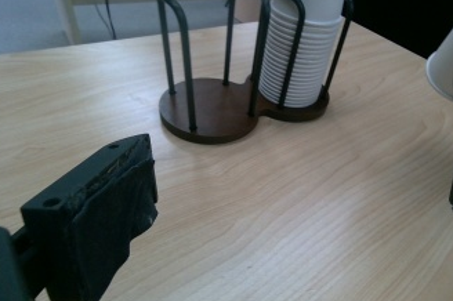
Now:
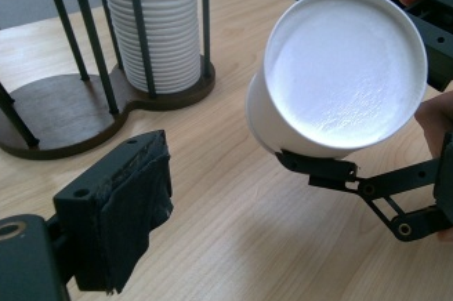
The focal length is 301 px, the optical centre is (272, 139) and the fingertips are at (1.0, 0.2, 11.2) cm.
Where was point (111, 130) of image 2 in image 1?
[246, 129]
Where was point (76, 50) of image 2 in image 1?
[227, 59]
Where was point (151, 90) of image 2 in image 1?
[280, 102]
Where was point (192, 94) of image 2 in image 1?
[311, 112]
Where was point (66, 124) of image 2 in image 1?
[212, 119]
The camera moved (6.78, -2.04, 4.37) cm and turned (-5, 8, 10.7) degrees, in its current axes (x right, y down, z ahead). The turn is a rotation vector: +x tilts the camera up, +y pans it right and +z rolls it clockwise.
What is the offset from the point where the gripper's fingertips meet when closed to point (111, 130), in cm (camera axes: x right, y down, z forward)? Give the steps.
Match in image 1: (246, 129)
Lens distortion: small
Corrected for the turn = (246, 129) rotated by (5, -8, -10.7) degrees = (199, 111)
Disparity in x = 199 - 111 = 88 px
Pixels from centre = 199 - 272 = -73 px
Depth = (focal length * move right - pixels from centre * move ahead) / disparity = (301 * 6.78 - (-73) * 4.37) / 88 = (2040.78 - (-319.01)) / 88 = 2359.79 / 88 = 26.8 cm
Right of the camera = (x - centre x) * depth / focal length = (111 - 272) * 26.8 / 301 = -14.3 cm
Down from the camera = (y - centre y) * depth / focal length = (130 - 139) * 26.8 / 301 = -0.8 cm
Offset = (right, down, depth) - fingertips = (-14.3, -0.8, 26.8) - (1.0, 0.2, 11.2) = (-15.3, -1.0, 15.6) cm
Would the fingertips close on that exact spot? no
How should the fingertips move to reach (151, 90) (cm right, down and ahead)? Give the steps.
Match in image 1: (280, 102)
Lens distortion: small
Corrected for the turn = (280, 102) rotated by (5, -8, -10.7) degrees = (228, 78)
Disparity in x = 228 - 151 = 77 px
Pixels from centre = 228 - 272 = -44 px
Depth = (focal length * move right - pixels from centre * move ahead) / disparity = (301 * 6.78 - (-44) * 4.37) / 77 = (2040.78 - (-192.28)) / 77 = 2233.06 / 77 = 29.0 cm
Right of the camera = (x - centre x) * depth / focal length = (151 - 272) * 29.0 / 301 = -11.7 cm
Down from the camera = (y - centre y) * depth / focal length = (90 - 139) * 29.0 / 301 = -4.7 cm
Offset = (right, down, depth) - fingertips = (-11.7, -4.7, 29.0) - (1.0, 0.2, 11.2) = (-12.7, -4.9, 17.8) cm
Would the fingertips close on that exact spot? no
